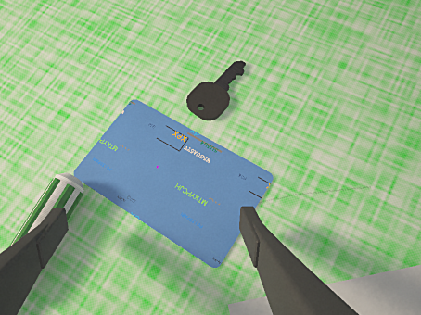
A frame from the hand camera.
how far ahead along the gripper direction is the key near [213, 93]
around 0.05 m

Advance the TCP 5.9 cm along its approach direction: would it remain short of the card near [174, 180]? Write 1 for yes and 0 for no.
0

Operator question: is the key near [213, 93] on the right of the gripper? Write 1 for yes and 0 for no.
1

